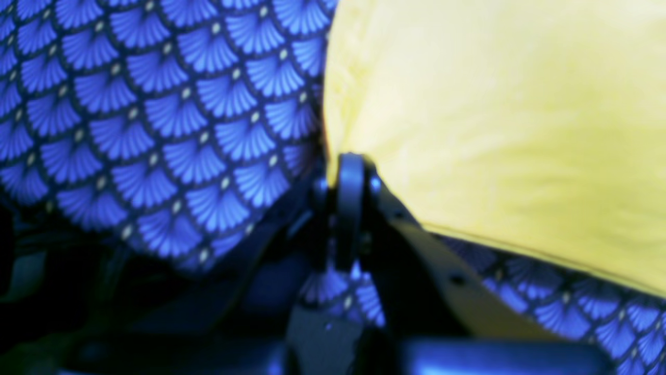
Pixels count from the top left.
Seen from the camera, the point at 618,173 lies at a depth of 151 mm.
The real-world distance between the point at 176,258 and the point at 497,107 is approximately 186 mm.
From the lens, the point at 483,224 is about 146 mm away.
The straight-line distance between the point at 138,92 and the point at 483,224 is 194 mm.
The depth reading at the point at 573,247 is 150 mm.
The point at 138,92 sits 149 mm from the camera.
